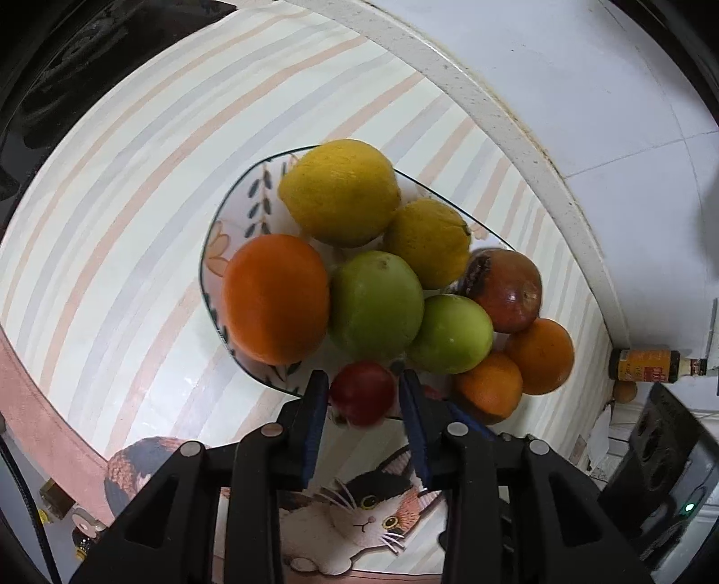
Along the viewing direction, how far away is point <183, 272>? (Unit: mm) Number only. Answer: 149
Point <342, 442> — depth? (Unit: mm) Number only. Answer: 183
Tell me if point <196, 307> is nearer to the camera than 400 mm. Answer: Yes.
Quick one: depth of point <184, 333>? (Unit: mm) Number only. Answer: 148
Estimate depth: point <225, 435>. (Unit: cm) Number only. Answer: 15.3
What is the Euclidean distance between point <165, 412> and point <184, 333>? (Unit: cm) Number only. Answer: 5.7
